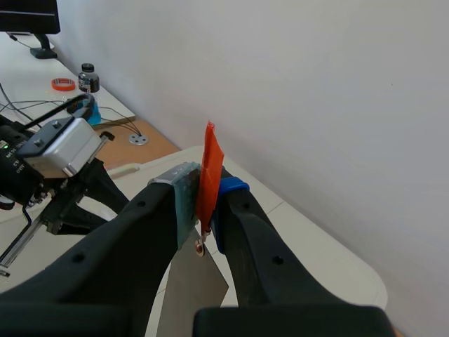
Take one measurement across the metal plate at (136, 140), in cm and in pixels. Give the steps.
Physical size ≈ 7.1 cm
Edges: (128, 139), (147, 139)
Size in pixels = 147 - 128 = 19 px
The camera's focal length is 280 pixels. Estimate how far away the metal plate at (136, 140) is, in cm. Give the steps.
Distance from the camera = focal length · physical size / size in pixels = 280 · 7.1 / 19 = 104.6 cm
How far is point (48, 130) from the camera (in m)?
0.202
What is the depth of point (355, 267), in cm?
55.7
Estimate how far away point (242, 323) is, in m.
0.041
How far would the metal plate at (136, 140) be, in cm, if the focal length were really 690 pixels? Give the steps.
Distance from the camera = focal length · physical size / size in pixels = 690 · 7.1 / 19 = 257.8 cm
